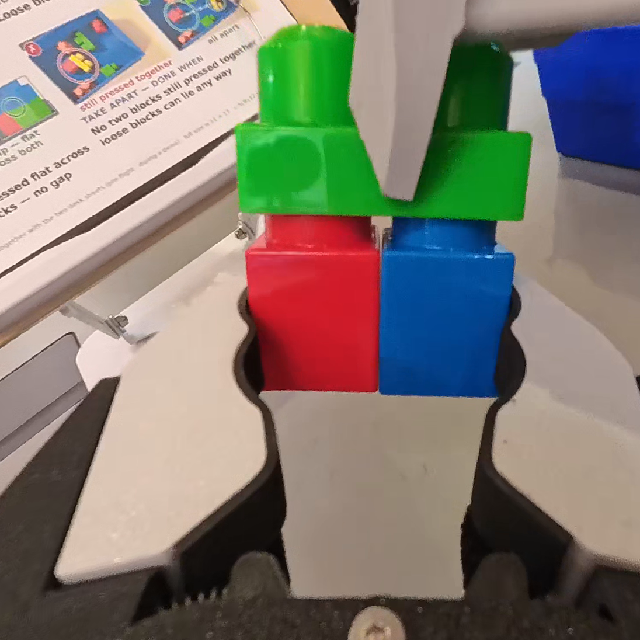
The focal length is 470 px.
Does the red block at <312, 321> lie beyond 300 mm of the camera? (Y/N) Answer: N
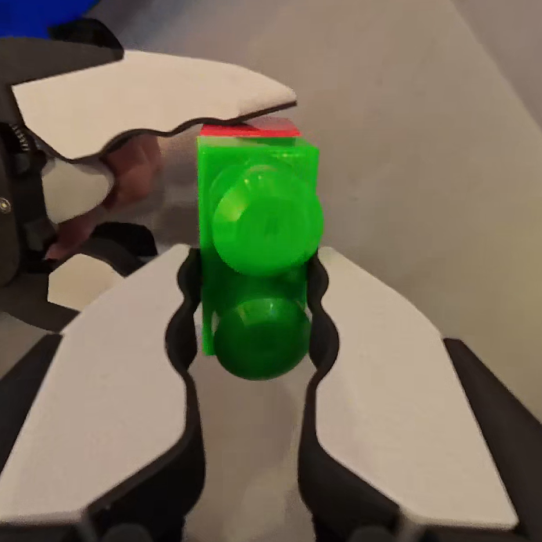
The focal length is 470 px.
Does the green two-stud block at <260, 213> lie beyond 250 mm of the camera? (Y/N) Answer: N
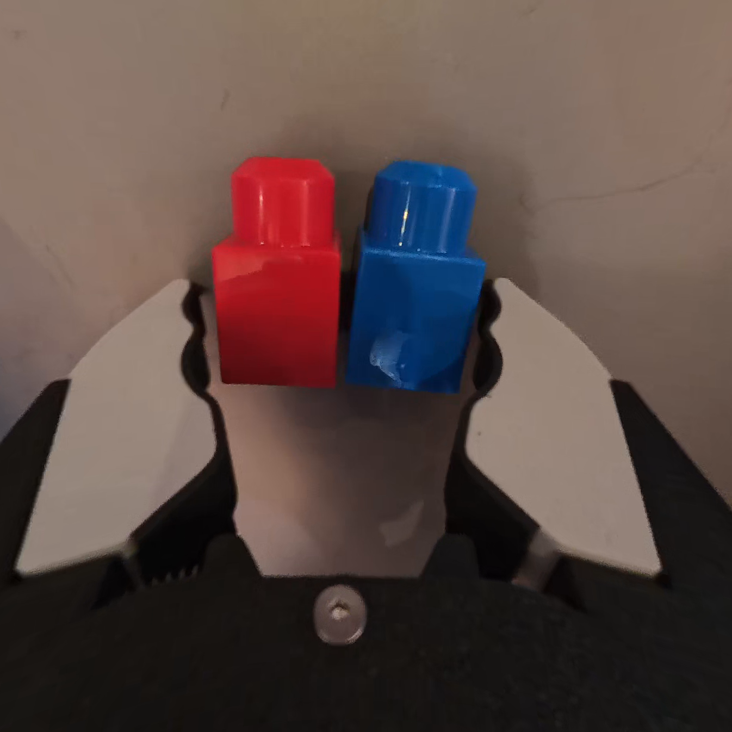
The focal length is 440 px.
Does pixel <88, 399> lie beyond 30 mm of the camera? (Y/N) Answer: Y
